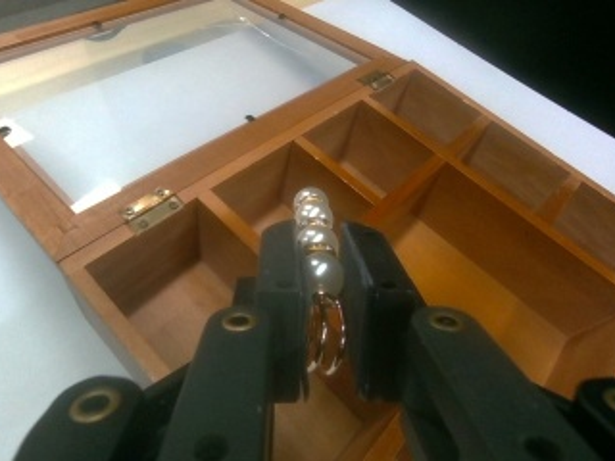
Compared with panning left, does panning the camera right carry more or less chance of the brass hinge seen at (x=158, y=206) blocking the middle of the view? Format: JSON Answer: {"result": "less"}
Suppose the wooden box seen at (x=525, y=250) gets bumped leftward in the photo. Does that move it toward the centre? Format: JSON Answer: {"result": "yes"}
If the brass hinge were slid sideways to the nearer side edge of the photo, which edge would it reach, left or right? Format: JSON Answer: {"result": "left"}
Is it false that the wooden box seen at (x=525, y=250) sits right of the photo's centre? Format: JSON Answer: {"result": "no"}
